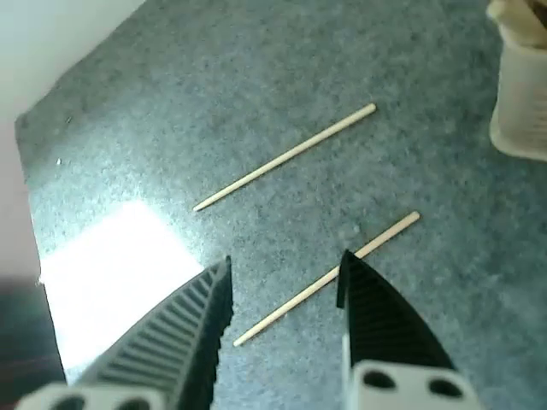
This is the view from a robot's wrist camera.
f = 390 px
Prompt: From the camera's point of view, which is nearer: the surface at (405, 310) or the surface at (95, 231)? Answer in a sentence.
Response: I'd say the surface at (405, 310).

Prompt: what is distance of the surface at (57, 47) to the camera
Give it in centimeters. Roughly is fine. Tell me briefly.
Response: Approximately 57 cm.

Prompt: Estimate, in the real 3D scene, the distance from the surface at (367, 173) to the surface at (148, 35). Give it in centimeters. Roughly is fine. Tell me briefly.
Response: 35 cm or so.

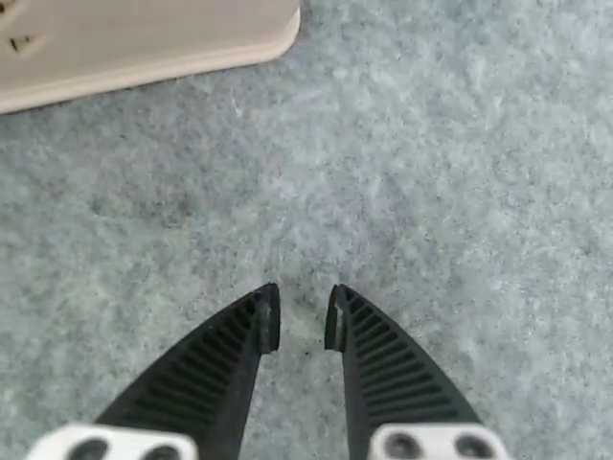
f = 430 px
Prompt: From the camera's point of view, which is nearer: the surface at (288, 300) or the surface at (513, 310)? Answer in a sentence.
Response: I'd say the surface at (288, 300).

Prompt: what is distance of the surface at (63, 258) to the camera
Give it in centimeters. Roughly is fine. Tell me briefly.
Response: Approximately 14 cm.

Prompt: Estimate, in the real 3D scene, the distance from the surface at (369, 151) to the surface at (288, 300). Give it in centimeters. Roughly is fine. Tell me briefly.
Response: 6 cm or so.

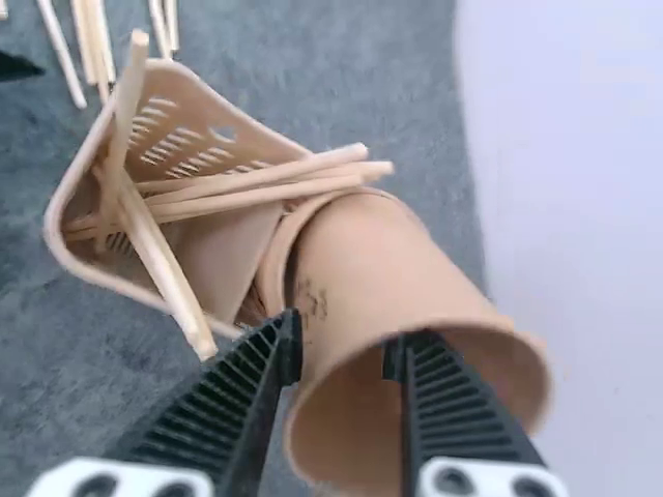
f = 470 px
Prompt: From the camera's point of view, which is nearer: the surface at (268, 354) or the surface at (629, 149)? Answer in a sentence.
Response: I'd say the surface at (268, 354).

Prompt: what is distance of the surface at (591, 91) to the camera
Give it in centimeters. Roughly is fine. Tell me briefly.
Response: Approximately 38 cm.

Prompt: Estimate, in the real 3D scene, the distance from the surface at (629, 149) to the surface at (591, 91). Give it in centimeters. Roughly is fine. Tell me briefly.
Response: 6 cm or so.

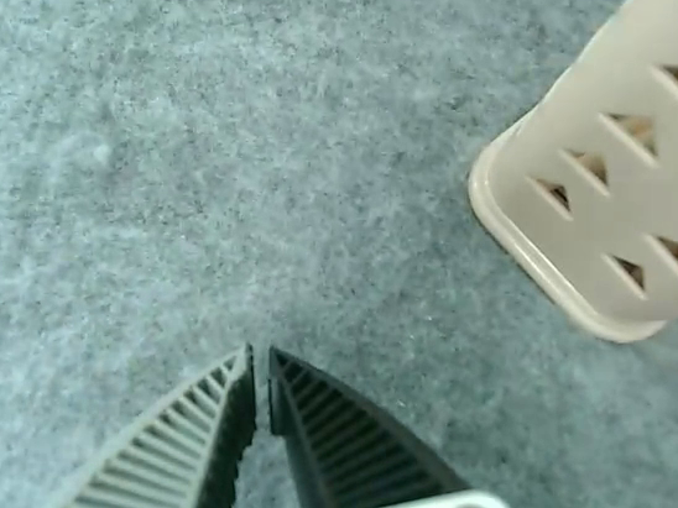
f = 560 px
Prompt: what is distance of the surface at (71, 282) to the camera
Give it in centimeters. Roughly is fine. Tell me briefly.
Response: Approximately 17 cm.

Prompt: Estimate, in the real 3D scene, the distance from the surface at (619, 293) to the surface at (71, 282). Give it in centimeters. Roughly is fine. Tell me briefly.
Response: 17 cm or so.

